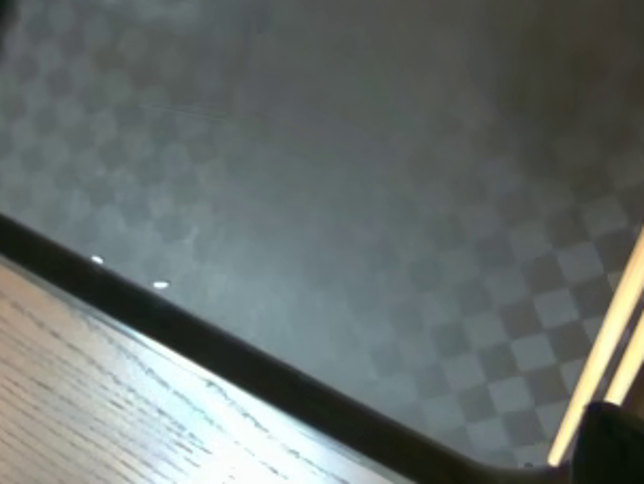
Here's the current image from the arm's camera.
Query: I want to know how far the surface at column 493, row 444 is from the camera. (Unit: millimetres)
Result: 264mm
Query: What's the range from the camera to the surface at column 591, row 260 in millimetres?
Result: 251mm
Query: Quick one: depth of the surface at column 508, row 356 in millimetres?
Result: 260mm
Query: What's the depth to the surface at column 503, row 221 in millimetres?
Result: 254mm
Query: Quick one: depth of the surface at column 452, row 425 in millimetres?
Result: 266mm
